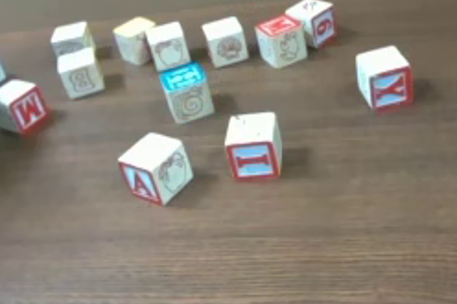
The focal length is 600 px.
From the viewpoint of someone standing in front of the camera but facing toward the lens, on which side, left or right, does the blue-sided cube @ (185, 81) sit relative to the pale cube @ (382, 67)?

Right

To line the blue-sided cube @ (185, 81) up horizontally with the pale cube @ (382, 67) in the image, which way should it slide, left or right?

Right

